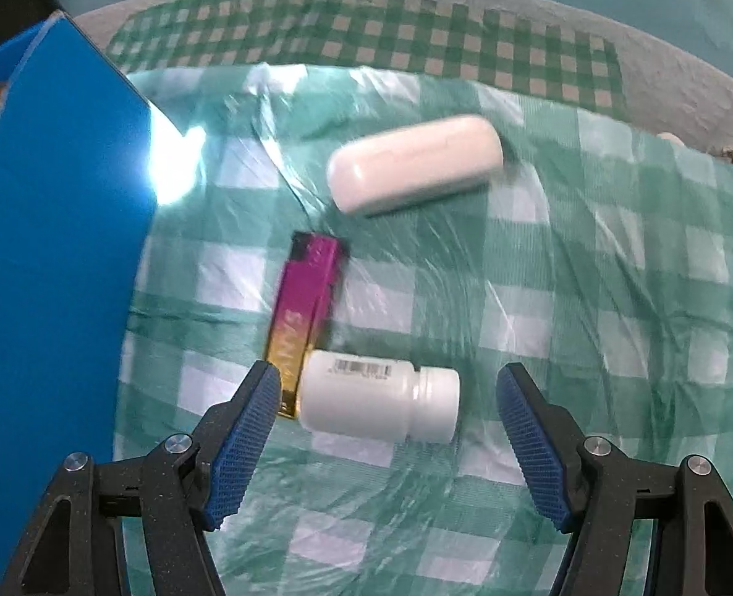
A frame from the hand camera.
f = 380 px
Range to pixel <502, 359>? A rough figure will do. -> About 0.16 m.
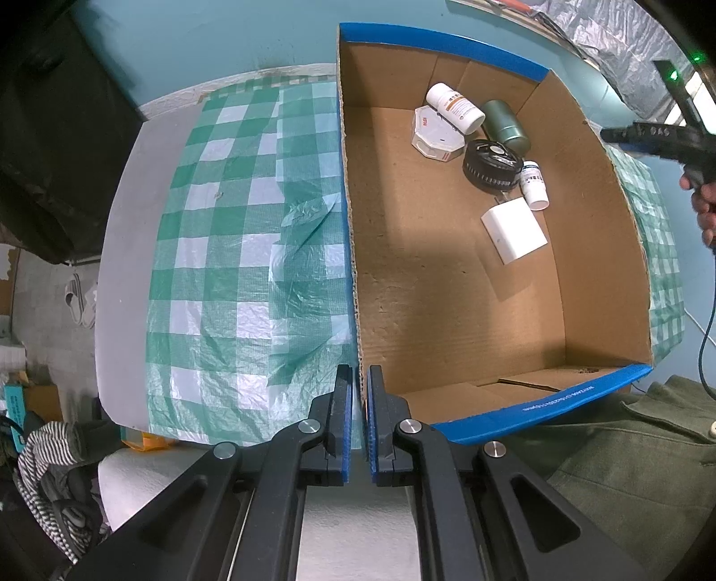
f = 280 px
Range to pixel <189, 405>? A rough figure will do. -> About 0.20 m.
